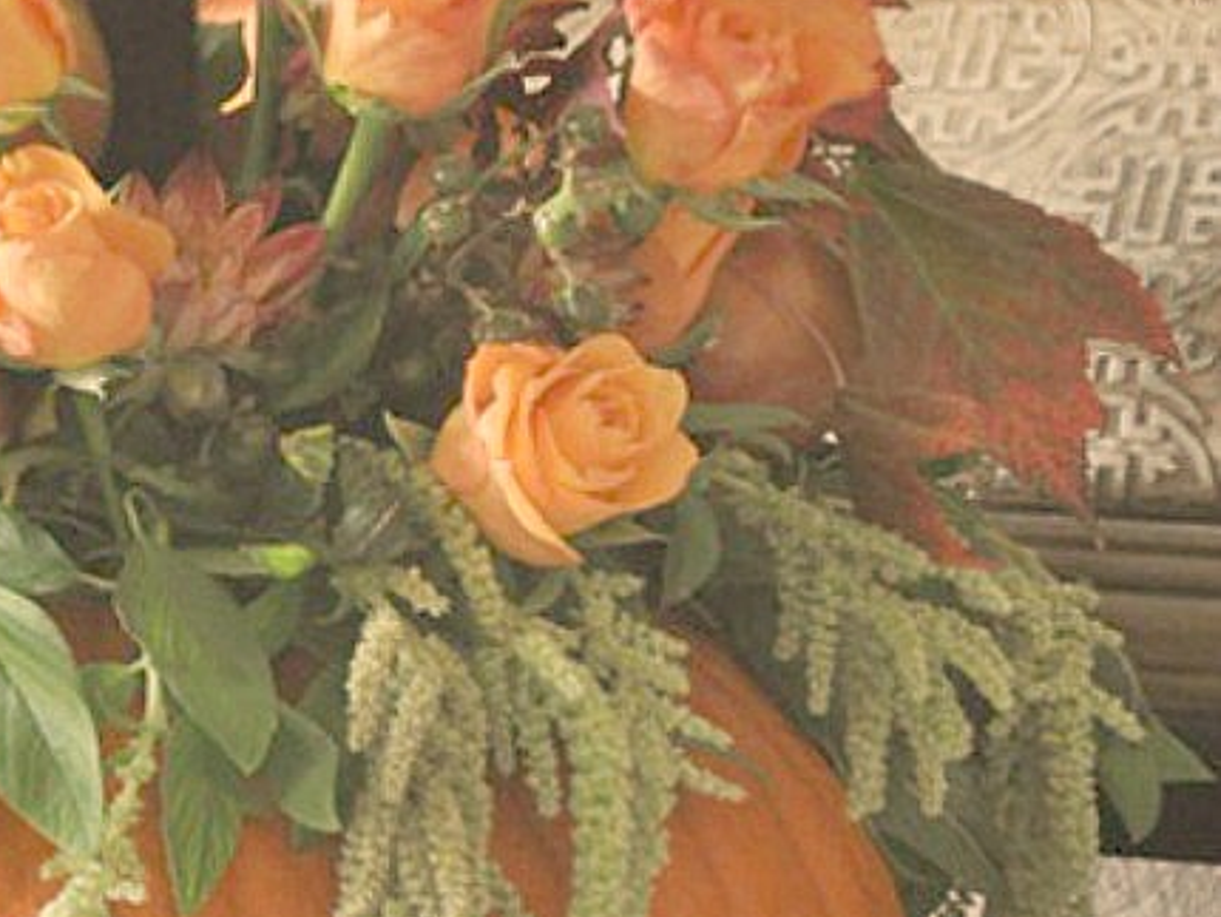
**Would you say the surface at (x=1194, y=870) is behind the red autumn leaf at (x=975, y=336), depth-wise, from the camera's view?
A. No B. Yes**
B

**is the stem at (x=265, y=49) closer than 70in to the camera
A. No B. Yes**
B

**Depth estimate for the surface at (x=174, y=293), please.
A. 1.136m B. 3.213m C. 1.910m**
A

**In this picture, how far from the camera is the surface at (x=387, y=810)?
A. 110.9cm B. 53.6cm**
A

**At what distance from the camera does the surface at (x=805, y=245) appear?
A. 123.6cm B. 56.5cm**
A

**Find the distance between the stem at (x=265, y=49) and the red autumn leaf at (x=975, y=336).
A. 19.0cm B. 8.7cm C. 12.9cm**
A

